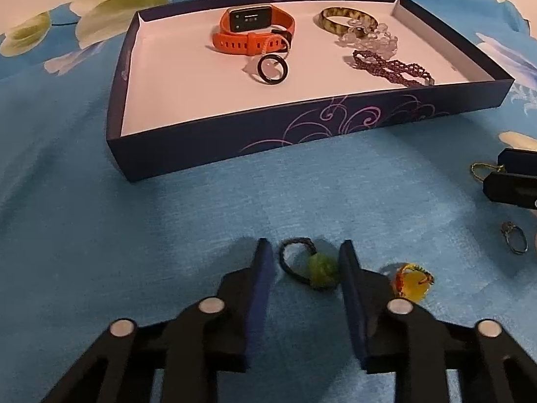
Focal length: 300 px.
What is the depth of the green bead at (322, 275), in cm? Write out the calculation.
True size: about 1.5 cm
Edge pixels: (321, 253), (324, 289)
Size in the image = sqrt((324 - 321)^2 + (289 - 253)^2) = 36 px
Distance from the camera = focal length * true size / size in the image = 300 * 1.5 / 36 = 12.5 cm
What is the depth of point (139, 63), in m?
0.206
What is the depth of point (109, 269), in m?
0.111
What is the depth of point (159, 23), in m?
0.237
